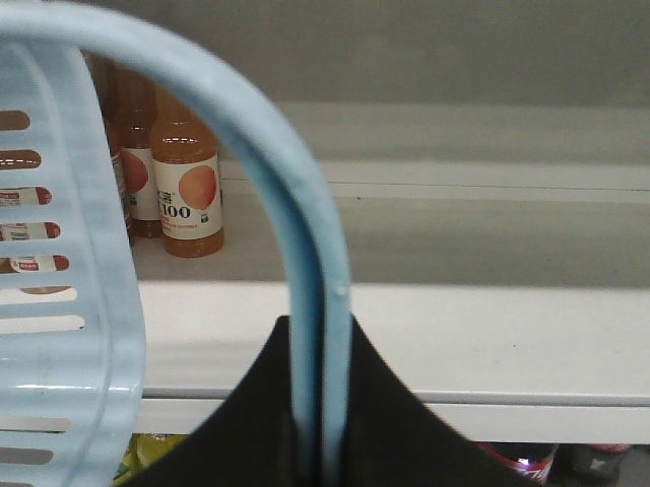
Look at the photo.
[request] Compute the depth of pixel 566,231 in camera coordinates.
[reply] 0.573 m
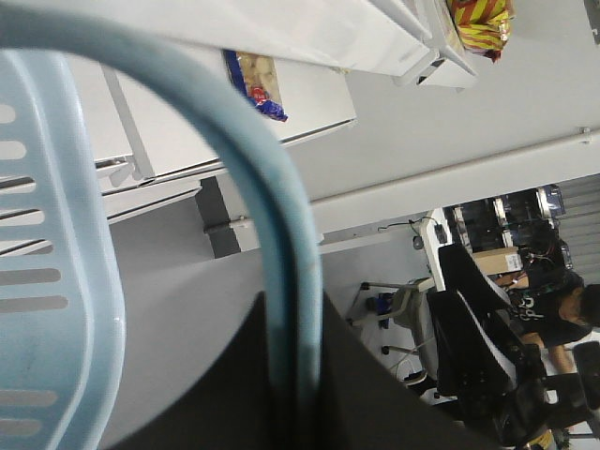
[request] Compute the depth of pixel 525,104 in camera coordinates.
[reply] 1.184 m
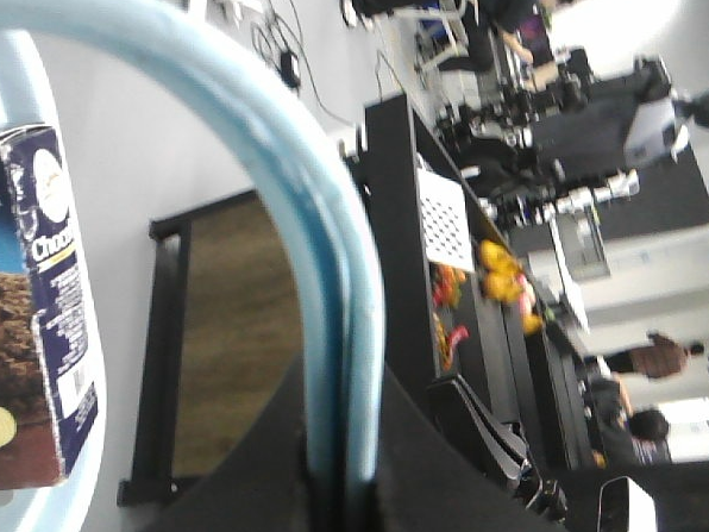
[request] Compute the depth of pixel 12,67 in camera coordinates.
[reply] 0.209 m
